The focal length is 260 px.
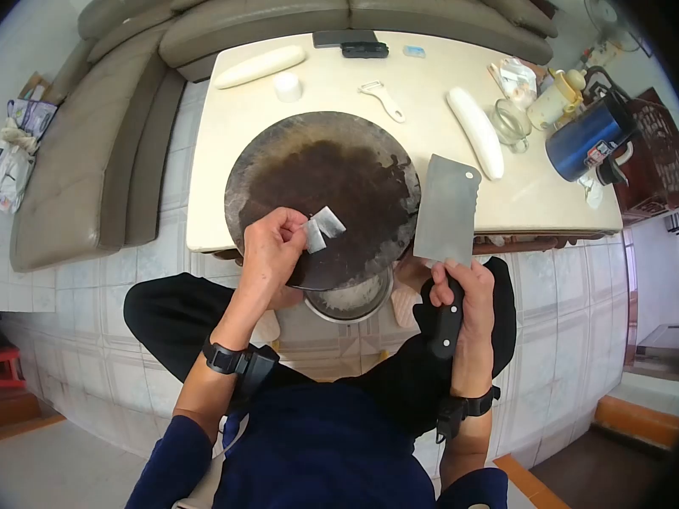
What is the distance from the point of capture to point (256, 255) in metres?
0.29

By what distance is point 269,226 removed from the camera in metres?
0.30

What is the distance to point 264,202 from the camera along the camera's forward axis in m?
0.39

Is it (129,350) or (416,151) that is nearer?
(416,151)

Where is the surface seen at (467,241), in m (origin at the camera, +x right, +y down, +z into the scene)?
(0.169, -0.018, 0.314)

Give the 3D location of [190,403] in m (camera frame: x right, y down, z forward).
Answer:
(-0.193, 0.196, 0.262)

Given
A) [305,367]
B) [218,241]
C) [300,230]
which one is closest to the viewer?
[300,230]

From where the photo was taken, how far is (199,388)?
0.27m

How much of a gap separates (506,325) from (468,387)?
0.536 ft

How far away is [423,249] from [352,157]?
0.19 m

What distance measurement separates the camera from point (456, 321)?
0.28 meters

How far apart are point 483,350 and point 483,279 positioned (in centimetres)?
8.5

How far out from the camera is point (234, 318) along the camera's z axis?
11.21 inches

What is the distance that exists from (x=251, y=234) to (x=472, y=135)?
0.44 meters

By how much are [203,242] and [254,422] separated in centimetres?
31.5

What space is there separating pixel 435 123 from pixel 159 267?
1082 millimetres

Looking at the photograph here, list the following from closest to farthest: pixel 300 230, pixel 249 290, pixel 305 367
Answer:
pixel 249 290 → pixel 300 230 → pixel 305 367

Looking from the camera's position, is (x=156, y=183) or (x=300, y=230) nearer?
(x=300, y=230)

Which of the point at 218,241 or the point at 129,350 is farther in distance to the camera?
the point at 129,350

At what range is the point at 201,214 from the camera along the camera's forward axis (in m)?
0.43

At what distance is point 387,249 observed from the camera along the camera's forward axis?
0.38 meters

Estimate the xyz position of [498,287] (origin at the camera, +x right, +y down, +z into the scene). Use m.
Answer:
(0.285, 0.055, 0.400)

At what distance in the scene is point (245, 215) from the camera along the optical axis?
0.39 metres
